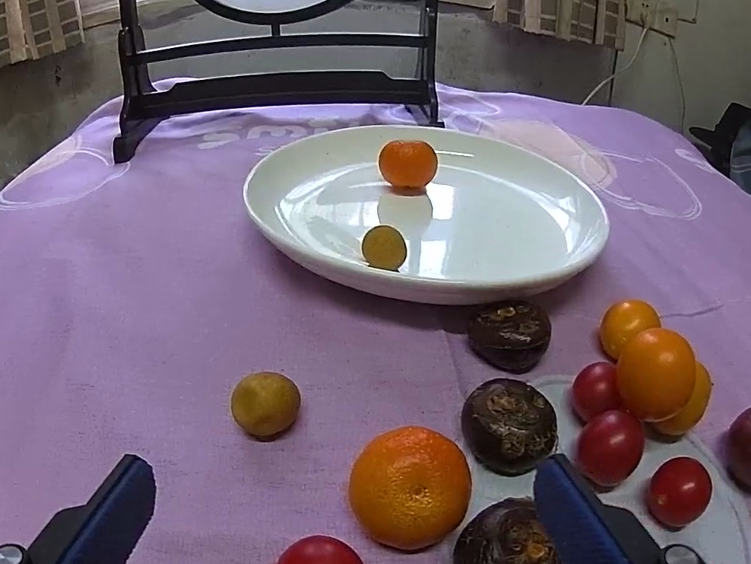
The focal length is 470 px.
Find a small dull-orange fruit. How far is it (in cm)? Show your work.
Position in the image: (407, 160)
Endpoints: (378, 165), (438, 165)
Apparent size = 438 − 378 = 60 px
Physical size ≈ 4.5 cm
Distance = focal length × physical size ÷ apparent size = 470 × 4.5 ÷ 60 = 35.2 cm
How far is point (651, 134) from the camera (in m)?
0.527
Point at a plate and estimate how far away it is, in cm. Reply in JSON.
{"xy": [503, 222], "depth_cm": 32.1}
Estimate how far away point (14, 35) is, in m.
0.676
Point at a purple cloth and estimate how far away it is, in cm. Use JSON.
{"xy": [93, 315], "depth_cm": 24.7}
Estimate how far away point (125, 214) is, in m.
0.334
